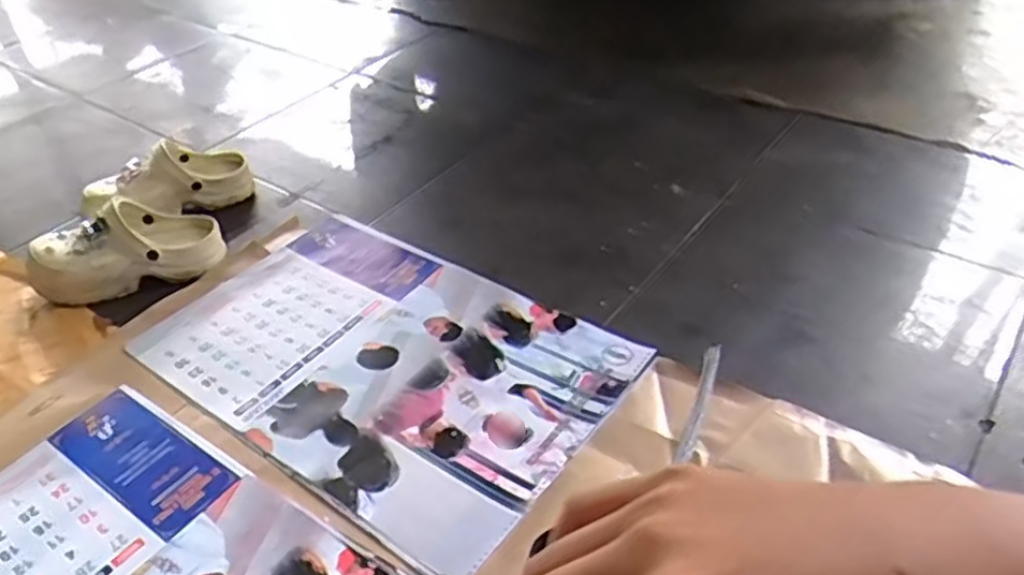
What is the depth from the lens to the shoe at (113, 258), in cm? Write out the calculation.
Edge pixels: (26, 269), (218, 222)
Actual size across the line of sight ≈ 27.1 cm
Apparent size = √((218 - 26)² + (269 - 222)²) = 198 px
Focal length ≈ 750 px
Depth = focal length × actual size / apparent size = 750 × 27.1 / 198 = 102.7 cm
